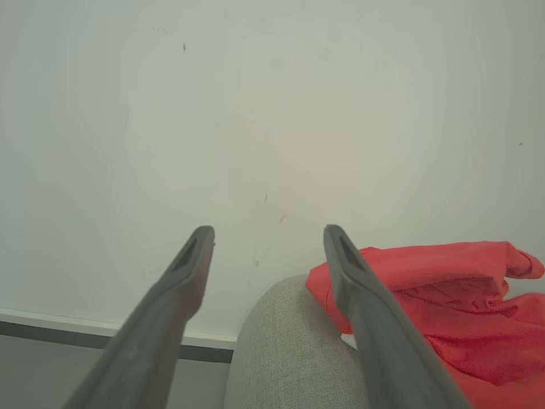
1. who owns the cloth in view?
Can't tell from the photo
2. Give the depth of the pale wall seen at (256, 113) relative to the camera.
44.0cm
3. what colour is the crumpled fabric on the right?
Red
4. Depth reading at the spot seen at (290, 341)?
25.1cm
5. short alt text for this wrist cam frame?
Gripper by grey upholstery and red cloth
